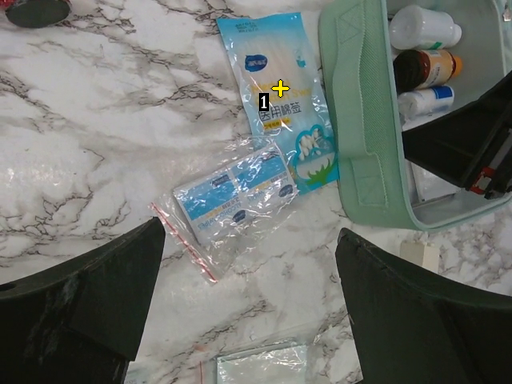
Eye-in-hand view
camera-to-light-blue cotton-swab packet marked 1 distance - 307mm
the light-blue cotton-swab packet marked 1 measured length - 173mm
